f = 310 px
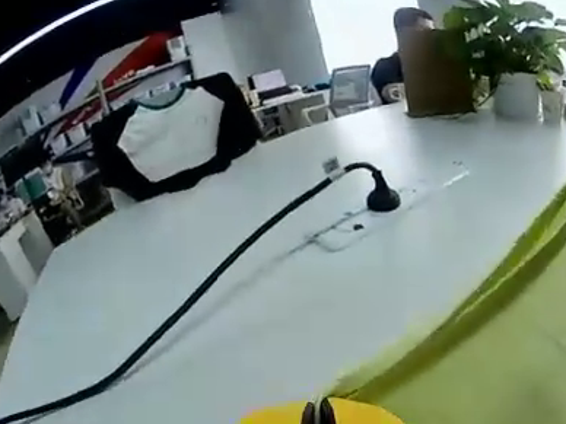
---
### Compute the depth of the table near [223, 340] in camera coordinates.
20.6 cm.

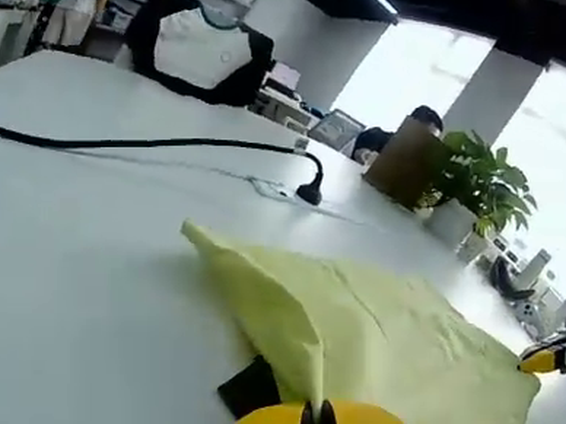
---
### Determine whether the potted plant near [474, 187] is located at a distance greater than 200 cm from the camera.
Nope.

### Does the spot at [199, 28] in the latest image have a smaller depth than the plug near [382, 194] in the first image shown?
Nope.

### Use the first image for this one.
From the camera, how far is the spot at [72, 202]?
340.2 cm.

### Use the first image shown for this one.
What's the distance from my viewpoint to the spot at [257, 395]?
15.5 cm.

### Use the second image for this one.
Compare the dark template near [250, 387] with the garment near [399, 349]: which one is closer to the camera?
The dark template.

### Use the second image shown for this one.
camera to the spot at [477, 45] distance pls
253.1 cm.

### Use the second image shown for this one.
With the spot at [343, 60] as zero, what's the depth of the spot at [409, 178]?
-328.8 cm.

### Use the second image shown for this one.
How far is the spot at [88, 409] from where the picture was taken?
8.0 cm.

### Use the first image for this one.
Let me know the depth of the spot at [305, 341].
18.5 cm.

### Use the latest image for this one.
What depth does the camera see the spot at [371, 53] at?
381.2 cm.

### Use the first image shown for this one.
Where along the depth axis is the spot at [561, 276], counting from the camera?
14.3 cm.

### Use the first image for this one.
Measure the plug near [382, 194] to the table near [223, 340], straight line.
21.5 cm.

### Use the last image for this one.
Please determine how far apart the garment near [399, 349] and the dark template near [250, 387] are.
12.3 cm.

